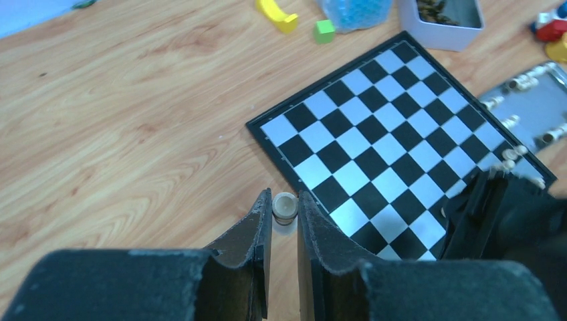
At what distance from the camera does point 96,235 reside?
334mm

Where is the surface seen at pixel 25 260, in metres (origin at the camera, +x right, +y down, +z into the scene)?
(-0.291, 0.108, 0.317)

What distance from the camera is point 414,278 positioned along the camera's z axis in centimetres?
3.3

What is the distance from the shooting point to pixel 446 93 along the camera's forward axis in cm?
43.7

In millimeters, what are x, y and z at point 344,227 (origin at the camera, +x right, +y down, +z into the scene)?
(67, 78, 349)

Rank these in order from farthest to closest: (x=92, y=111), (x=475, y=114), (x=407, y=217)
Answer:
(x=475, y=114) > (x=92, y=111) > (x=407, y=217)

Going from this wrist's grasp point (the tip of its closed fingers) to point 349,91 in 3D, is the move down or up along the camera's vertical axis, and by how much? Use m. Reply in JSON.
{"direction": "up", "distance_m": 0.121}

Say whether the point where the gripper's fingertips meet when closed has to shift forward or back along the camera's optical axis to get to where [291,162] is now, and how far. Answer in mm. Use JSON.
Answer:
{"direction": "forward", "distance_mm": 221}

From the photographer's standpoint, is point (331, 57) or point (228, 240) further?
point (331, 57)

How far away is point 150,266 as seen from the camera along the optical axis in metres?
0.033

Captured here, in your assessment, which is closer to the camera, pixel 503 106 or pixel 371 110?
pixel 371 110

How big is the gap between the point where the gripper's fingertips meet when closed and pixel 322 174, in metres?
0.225

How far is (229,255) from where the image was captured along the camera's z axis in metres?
0.072

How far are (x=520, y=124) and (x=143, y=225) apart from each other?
1.876 ft

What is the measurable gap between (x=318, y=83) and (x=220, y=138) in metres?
0.160

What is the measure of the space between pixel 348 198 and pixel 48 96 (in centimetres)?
42.3

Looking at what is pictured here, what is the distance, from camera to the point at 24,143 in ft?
1.187

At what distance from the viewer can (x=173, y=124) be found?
1.289 ft

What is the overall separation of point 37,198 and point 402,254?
17.38 inches

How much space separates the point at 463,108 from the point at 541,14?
10.79 inches

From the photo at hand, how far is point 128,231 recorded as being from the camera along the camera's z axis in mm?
339

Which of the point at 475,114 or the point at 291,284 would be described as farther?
the point at 475,114

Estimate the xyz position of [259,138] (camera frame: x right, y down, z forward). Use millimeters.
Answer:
(-39, -33, 378)

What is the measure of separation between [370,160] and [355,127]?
0.166 ft

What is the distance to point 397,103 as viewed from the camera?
42.1cm

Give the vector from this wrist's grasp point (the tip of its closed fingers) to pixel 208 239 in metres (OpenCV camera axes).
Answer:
(-0.094, 0.074, 0.198)

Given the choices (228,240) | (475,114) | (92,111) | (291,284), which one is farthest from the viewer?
(475,114)
